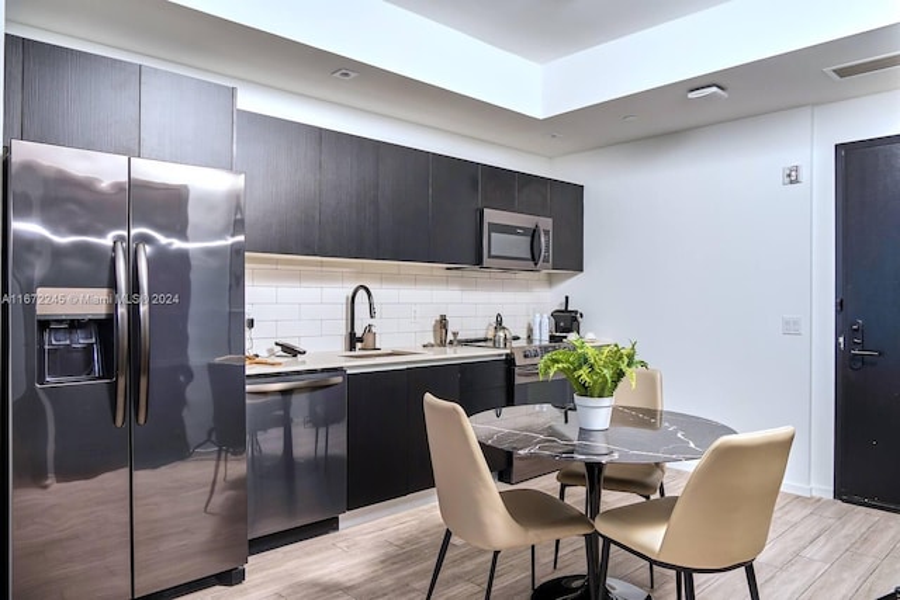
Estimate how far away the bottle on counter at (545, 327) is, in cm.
499.2
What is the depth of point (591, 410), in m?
2.350
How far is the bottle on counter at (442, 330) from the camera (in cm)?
442.6
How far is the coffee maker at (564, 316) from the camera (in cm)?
509.8
